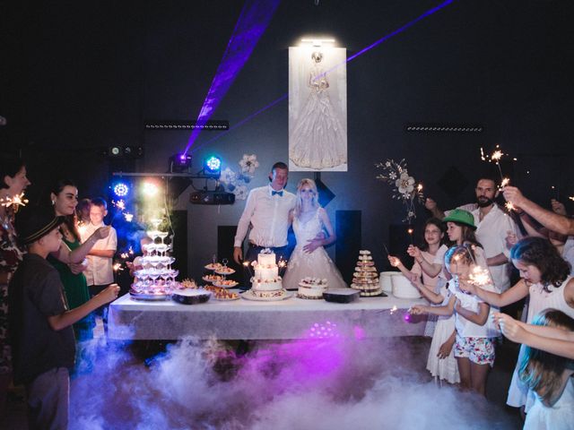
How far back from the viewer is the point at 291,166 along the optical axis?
7.04 meters

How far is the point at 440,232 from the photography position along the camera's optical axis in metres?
4.30

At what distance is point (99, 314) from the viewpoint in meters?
6.32

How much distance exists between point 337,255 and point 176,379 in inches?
135

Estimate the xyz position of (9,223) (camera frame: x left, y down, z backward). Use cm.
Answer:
(196, 6, -332)

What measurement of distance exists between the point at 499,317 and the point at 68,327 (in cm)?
227

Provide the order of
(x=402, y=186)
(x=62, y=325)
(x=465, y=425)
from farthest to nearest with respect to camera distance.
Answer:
(x=402, y=186), (x=465, y=425), (x=62, y=325)

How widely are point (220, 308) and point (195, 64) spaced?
4435 mm

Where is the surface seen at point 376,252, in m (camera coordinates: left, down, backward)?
(-1.36, 0.57, -7.18)

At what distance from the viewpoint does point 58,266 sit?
3.72 meters

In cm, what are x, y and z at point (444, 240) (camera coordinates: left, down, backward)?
(-153, 25, -458)

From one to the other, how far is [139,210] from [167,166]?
77 cm

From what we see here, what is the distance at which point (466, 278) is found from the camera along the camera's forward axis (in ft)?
11.3

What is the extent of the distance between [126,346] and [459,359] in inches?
141

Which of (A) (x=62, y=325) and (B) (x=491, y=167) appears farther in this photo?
(B) (x=491, y=167)

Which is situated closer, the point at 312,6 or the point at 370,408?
the point at 370,408

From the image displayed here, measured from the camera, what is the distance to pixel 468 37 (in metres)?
7.30

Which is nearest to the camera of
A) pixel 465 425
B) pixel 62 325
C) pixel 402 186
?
pixel 62 325

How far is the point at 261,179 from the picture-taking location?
7098mm

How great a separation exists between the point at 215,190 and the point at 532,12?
5647mm

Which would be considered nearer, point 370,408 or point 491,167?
point 370,408

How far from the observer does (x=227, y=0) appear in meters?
7.05

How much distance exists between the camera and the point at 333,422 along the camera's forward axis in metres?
3.51
